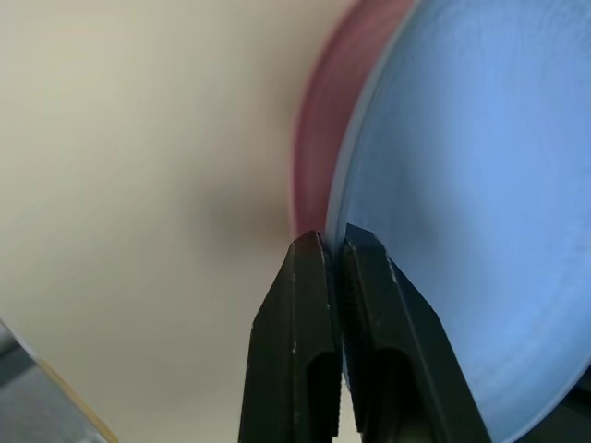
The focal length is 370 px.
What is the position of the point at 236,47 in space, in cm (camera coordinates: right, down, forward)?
(-2.4, -7.5, 15.7)

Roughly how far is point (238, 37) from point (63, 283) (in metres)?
0.124

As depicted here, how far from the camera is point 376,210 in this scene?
109 mm

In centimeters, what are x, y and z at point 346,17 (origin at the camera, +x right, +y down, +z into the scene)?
(2.5, -9.1, 16.2)

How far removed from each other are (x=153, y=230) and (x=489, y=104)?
136 mm

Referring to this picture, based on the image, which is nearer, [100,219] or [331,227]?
[331,227]

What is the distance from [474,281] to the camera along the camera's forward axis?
140 mm

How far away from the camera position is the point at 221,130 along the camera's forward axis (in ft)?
0.516

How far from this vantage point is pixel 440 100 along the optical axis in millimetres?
116

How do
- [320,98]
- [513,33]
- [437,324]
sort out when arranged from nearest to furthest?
[437,324]
[513,33]
[320,98]

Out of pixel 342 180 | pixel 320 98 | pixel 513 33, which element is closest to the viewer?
pixel 342 180

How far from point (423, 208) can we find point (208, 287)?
95 millimetres

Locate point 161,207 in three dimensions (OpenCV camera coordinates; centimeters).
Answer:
(-5.4, -0.6, 15.2)

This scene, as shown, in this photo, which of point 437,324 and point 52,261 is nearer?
point 437,324

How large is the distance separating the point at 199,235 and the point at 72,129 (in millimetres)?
63

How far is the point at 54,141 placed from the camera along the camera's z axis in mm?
136

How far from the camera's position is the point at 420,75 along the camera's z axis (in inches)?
4.34

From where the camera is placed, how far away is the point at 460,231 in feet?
0.425

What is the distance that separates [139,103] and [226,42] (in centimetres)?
4.5

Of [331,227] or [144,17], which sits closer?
[331,227]

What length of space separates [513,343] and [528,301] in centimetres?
2.0

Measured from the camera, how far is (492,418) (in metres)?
0.147

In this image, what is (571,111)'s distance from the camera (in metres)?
0.150
